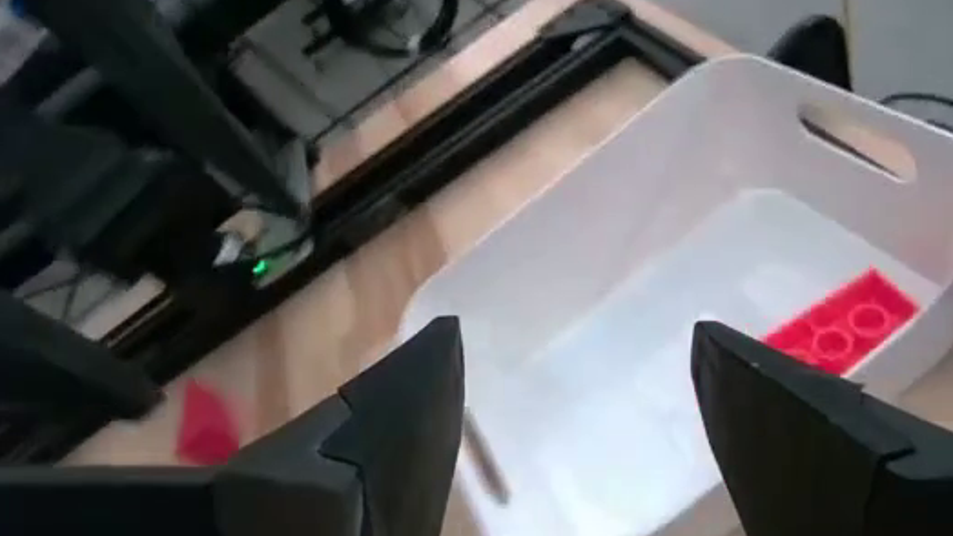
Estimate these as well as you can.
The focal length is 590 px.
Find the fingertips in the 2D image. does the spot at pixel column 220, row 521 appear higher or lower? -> lower
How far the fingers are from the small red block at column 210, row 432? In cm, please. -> 36.1
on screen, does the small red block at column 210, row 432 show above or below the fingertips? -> below
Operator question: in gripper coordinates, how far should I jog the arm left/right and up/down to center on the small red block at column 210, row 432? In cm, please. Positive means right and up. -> (-21.7, -19.3)
